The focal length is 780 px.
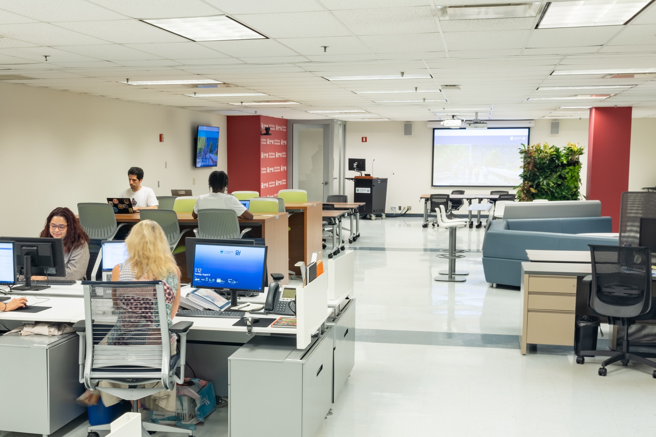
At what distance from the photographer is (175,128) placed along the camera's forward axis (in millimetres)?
15504

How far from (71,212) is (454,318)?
440cm

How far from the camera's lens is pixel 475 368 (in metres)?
6.62

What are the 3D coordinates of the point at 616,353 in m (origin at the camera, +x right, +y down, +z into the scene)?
(2.52, 1.21, 7.14)

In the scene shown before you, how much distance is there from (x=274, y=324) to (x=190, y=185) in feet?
39.2

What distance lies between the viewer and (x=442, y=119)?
20.9 m

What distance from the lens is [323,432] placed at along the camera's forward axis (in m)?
5.00

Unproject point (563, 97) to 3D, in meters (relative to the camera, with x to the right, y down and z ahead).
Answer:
(3.76, -1.93, 13.30)

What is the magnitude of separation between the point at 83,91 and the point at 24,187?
6.11ft

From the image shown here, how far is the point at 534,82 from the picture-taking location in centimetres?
1040

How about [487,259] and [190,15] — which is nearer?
[190,15]

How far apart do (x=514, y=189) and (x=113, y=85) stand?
14401mm

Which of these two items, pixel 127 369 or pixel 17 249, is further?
pixel 17 249

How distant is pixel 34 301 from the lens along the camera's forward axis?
17.7 ft

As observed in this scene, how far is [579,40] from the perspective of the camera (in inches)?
260

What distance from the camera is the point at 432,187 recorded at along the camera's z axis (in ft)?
75.4

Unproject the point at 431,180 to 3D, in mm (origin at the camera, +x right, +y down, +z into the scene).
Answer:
(2908, -1052, 22934)

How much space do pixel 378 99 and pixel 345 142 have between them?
389 inches

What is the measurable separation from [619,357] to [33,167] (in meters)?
7.45

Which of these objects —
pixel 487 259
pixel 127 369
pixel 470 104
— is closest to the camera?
pixel 127 369

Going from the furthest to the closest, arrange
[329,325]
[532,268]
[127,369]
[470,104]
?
[470,104] → [532,268] → [329,325] → [127,369]

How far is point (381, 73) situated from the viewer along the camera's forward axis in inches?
357

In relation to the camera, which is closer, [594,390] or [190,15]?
[190,15]
